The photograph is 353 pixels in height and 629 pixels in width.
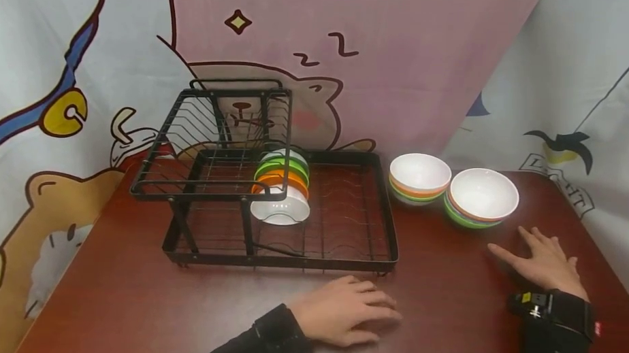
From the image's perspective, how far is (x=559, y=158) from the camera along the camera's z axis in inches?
27.43

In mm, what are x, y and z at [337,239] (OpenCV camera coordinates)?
(44, 137, 627)

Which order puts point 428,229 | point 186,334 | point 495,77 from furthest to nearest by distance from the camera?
1. point 428,229
2. point 495,77
3. point 186,334

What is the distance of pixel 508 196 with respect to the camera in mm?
602

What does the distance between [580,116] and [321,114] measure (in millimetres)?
471

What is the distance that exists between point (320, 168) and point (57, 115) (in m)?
0.52

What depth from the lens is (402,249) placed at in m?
0.65

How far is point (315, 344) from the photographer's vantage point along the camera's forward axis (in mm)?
507

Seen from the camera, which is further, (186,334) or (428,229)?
(428,229)

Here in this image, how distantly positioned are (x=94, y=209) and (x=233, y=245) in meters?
0.32

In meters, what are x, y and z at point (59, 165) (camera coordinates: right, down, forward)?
(-0.451, -0.021, 0.527)

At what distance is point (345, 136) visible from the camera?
69.3 cm

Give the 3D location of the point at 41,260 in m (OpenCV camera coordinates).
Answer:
(-0.492, 0.169, 0.537)

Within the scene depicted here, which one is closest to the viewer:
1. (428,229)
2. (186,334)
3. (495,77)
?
(186,334)

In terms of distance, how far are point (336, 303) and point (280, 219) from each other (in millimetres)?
236

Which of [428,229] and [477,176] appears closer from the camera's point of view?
[477,176]

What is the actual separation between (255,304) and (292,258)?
0.359 feet

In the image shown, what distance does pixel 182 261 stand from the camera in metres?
0.56

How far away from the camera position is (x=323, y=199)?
69.4cm

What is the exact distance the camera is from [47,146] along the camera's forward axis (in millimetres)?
496

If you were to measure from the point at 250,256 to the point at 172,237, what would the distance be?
151mm

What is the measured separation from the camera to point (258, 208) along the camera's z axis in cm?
61.9
